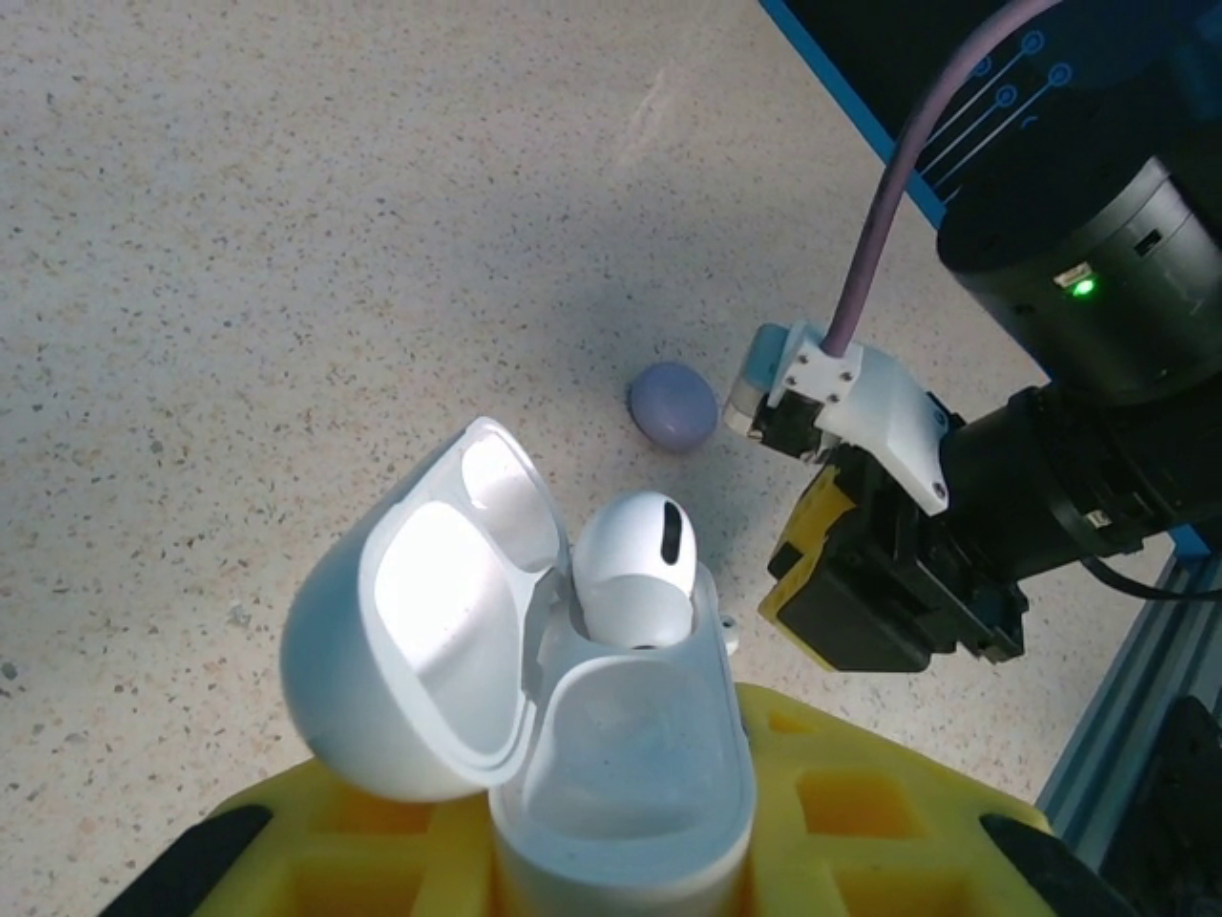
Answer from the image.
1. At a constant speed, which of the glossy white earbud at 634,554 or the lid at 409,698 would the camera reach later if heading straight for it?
the glossy white earbud
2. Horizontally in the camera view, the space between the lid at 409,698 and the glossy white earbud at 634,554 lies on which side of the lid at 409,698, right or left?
right
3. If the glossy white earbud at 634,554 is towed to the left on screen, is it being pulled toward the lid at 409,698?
yes
